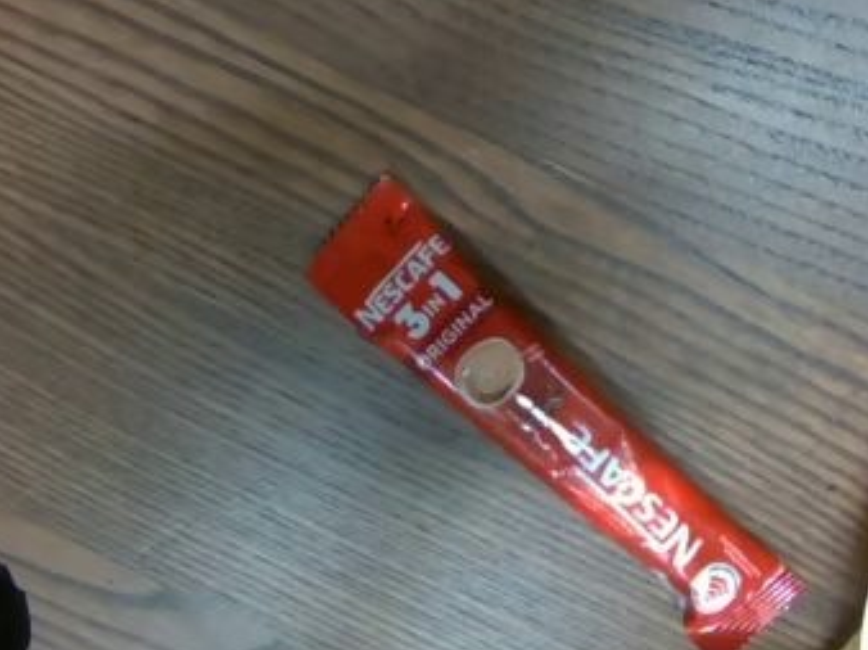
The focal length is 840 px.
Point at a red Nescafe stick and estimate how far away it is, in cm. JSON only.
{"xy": [391, 273], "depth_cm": 20.8}
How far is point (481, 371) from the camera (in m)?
0.21
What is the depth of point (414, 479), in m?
0.23
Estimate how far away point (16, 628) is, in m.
0.09
